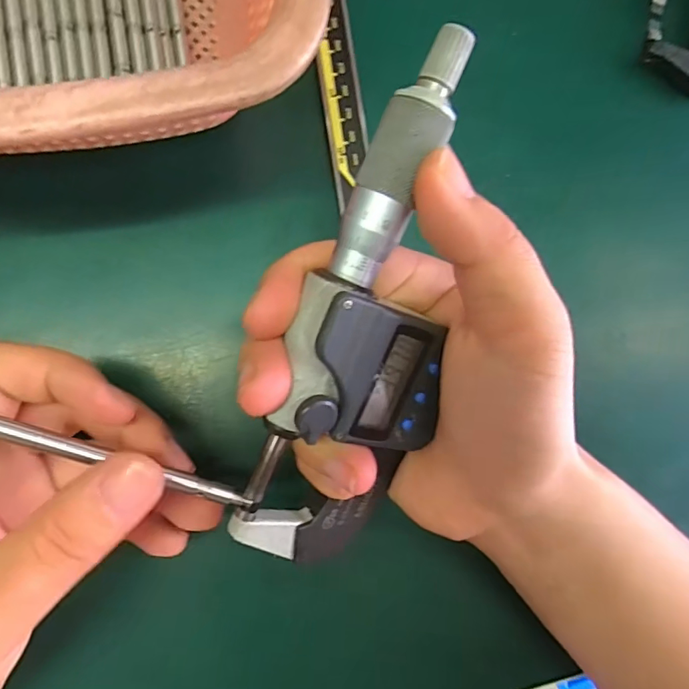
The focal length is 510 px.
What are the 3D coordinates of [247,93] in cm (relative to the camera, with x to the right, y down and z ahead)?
(-2.7, -7.0, 14.2)

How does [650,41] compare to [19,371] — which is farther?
[650,41]

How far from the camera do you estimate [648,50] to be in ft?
0.777

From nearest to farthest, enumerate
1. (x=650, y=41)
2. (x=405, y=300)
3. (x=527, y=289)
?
(x=527, y=289) → (x=405, y=300) → (x=650, y=41)

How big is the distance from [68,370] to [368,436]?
88 millimetres

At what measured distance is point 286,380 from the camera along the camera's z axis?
0.453 ft

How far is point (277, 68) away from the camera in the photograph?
144mm

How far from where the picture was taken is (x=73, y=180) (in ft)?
0.643

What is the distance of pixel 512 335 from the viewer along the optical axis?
13.1 centimetres

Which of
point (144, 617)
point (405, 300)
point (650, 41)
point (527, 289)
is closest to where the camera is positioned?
point (527, 289)

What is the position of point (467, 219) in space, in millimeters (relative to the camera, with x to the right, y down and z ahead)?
(30, -30, 124)

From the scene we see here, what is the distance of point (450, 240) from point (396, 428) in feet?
0.196

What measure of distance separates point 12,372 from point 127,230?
0.082 metres

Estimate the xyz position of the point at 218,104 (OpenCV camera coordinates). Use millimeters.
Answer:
(-35, -66, 141)

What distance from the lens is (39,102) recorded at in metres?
0.133

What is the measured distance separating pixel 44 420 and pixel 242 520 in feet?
0.227

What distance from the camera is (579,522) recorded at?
15.1cm

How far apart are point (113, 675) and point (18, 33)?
0.252m

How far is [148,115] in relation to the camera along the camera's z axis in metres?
0.137

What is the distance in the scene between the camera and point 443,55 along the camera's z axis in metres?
0.128

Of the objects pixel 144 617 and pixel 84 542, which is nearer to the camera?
pixel 84 542

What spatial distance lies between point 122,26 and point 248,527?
0.188 metres

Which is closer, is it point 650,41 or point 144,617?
point 144,617
